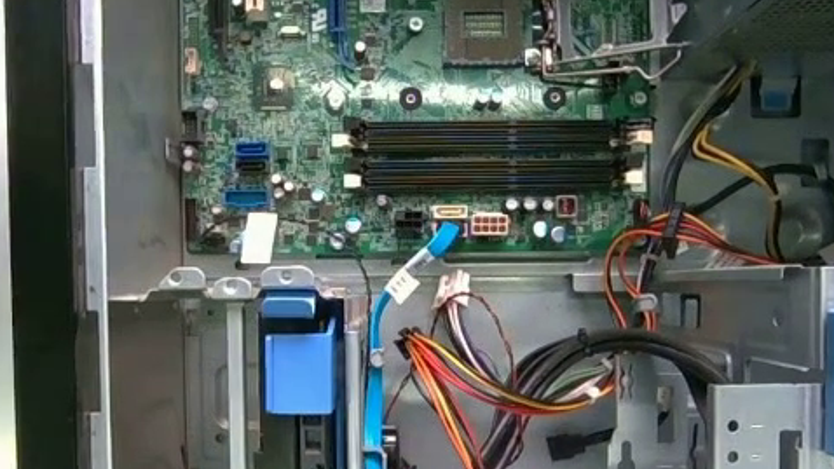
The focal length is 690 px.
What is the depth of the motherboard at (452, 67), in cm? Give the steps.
Actual span: about 24.4 cm
Endpoints: (184, 67), (653, 67)
Apparent span = 653 - 184 = 469 px
Distance from the camera = focal length * actual span / apparent span = 690 * 24.4 / 469 = 35.9 cm
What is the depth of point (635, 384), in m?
0.325
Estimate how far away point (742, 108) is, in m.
0.371
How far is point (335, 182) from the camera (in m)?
0.366
